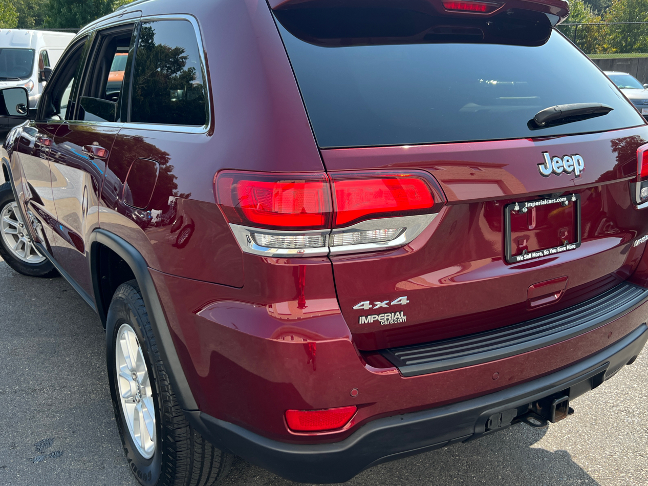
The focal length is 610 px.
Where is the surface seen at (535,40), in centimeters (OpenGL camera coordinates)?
(84, 80, -244)

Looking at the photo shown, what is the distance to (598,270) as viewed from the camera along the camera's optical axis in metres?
2.26

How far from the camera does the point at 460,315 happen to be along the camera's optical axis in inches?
76.0

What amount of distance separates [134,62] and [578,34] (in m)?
26.5

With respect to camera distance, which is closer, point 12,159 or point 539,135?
point 539,135

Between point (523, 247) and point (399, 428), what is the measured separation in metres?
0.71

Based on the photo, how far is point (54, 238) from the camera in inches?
144

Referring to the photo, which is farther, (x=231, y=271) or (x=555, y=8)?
(x=555, y=8)

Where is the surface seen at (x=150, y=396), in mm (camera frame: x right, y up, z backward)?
(-684, -604, -2404)

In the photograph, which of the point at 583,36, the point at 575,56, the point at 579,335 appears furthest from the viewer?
the point at 583,36

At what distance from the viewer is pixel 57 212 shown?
11.2ft

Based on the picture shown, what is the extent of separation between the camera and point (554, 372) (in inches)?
81.9

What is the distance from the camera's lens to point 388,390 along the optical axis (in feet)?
5.84

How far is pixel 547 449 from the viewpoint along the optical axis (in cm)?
279

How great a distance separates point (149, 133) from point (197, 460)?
3.93 ft

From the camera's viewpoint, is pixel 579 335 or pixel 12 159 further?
pixel 12 159

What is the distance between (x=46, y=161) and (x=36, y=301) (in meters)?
1.51

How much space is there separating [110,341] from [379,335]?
4.33 ft

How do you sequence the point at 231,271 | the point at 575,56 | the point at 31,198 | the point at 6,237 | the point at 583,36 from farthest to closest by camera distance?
the point at 583,36, the point at 6,237, the point at 31,198, the point at 575,56, the point at 231,271

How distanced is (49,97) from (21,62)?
12.0m

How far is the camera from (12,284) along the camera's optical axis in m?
4.86

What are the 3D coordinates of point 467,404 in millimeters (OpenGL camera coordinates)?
(440, -498, -1896)

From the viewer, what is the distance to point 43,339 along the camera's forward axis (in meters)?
3.86
